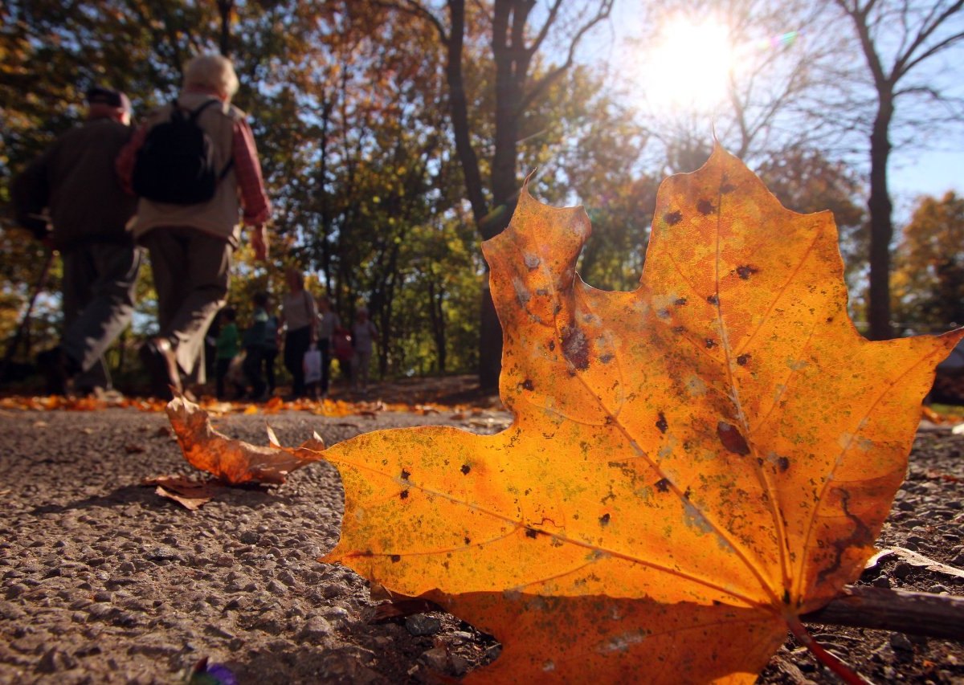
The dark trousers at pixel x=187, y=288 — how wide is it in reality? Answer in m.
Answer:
0.38
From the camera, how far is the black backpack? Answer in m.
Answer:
3.46
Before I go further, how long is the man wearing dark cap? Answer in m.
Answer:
1.70
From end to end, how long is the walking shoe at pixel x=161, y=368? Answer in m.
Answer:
0.31
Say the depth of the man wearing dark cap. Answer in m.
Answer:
4.11
